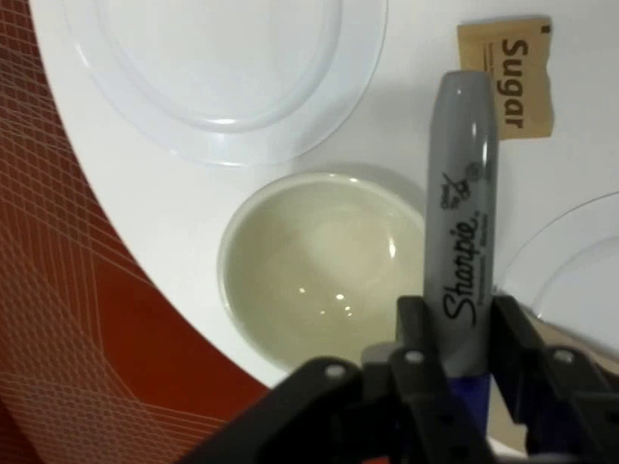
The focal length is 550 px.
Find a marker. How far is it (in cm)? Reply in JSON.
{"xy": [462, 162], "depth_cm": 15.1}
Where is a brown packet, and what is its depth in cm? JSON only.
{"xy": [505, 46], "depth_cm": 28.5}
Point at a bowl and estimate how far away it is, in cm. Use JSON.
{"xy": [322, 245], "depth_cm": 34.6}
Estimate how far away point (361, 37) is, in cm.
29.7
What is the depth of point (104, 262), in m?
0.710
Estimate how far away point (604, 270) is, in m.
0.331
